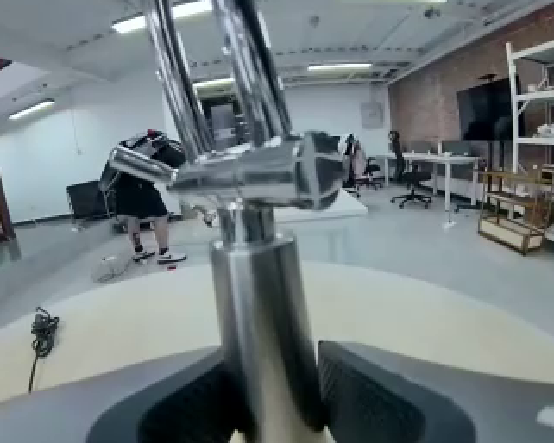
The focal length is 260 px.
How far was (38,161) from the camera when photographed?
12.972 ft

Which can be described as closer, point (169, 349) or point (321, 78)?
point (169, 349)

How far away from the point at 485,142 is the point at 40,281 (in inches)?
232.52

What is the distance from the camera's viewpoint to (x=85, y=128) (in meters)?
3.916

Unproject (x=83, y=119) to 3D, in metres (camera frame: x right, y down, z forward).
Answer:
(-3.500, -1.844, 3.878)

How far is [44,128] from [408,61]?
7.221m

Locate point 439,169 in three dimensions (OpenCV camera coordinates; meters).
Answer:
(3.057, -0.977, 4.365)

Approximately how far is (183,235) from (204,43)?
3.044m

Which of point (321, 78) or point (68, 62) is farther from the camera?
point (321, 78)

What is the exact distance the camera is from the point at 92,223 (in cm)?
376.4

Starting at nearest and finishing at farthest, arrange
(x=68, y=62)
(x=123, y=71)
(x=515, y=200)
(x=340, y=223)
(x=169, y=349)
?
1. (x=169, y=349)
2. (x=340, y=223)
3. (x=515, y=200)
4. (x=68, y=62)
5. (x=123, y=71)

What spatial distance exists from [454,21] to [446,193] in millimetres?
2682

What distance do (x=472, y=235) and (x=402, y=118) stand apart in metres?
3.570

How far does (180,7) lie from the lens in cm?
191.8

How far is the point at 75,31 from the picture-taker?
2297 mm

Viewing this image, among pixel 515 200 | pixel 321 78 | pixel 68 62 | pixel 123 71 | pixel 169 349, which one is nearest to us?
pixel 169 349

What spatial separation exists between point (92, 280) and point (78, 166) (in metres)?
2.971

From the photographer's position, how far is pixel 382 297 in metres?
0.407

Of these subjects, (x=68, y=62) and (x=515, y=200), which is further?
(x=68, y=62)

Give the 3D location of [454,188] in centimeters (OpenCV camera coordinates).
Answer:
(301.7, -55.6, 387.4)

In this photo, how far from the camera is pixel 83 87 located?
3.744m

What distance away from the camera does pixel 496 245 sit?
212.5 cm

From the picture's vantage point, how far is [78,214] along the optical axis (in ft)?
12.789
